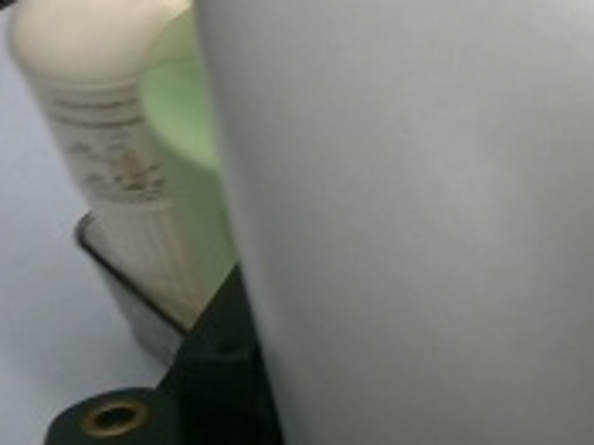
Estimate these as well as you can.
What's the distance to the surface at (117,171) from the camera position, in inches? Approx. 9.4 in
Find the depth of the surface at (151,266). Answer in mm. Approx. 280 mm
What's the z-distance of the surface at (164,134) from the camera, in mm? Approx. 186 mm
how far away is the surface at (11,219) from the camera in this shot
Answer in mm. Approx. 419 mm
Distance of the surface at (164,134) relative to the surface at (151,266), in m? Approx. 0.103 m
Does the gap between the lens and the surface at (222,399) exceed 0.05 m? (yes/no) Yes
